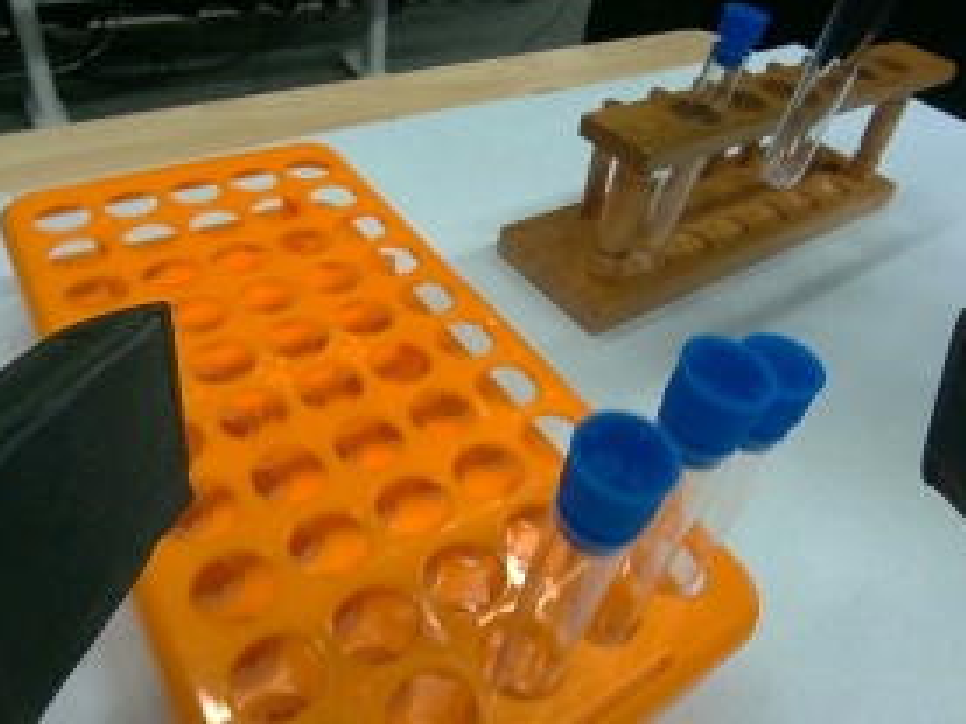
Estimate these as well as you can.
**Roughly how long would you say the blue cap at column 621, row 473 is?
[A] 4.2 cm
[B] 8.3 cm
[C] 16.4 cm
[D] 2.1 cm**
D

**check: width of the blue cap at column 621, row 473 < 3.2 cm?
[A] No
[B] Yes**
B

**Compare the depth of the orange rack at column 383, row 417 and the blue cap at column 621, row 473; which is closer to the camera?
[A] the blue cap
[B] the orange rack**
A

